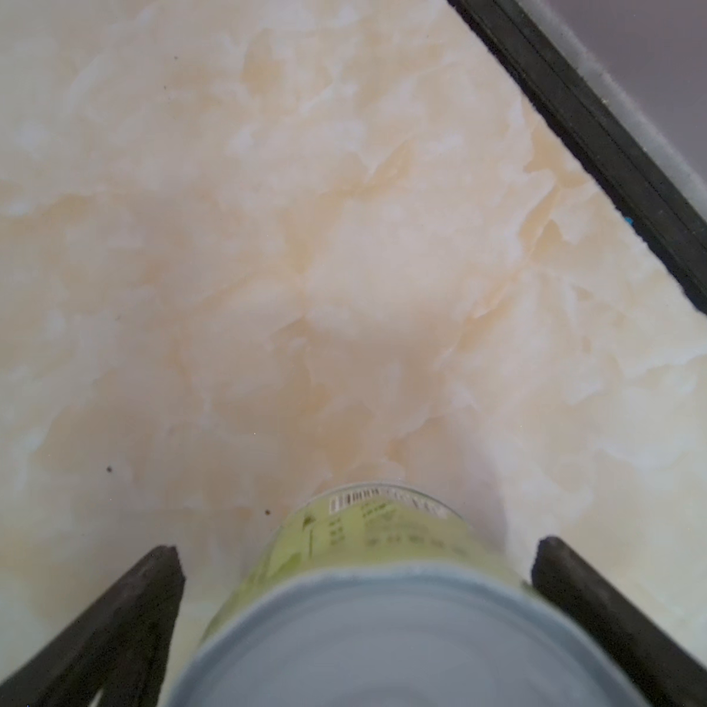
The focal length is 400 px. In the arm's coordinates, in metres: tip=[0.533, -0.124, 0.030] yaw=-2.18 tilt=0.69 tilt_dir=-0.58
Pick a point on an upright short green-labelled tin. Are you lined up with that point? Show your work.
Upright short green-labelled tin: pixel (388, 637)
Where the gripper would land if lowered vertically: (350, 561)
Error right in the picture ≈ 0.006 m
Error up in the picture ≈ 0.005 m (measured in the arm's xy plane; from this camera angle, the point appears below the landing spot)
Picture right, in the arm's axes = (cos(yaw), sin(yaw)) = (cos(-2.18), sin(-2.18)) = (-0.572, -0.820)
Picture up, in the arm's axes = (-sin(yaw), cos(yaw)) = (0.820, -0.572)
Move = error right * picture right + error up * picture up = 0.006 * (-0.572, -0.820) + 0.005 * (0.820, -0.572) = (0.001, -0.008) m
Target = tip + move = (0.533, -0.124) + (0.001, -0.008) = (0.534, -0.132) m
Length of the move = sqrt(0.001^2 + (-0.008)^2) = 0.008 m
Lined up (within 0.02 m)? 0.008 < 0.02, so yes
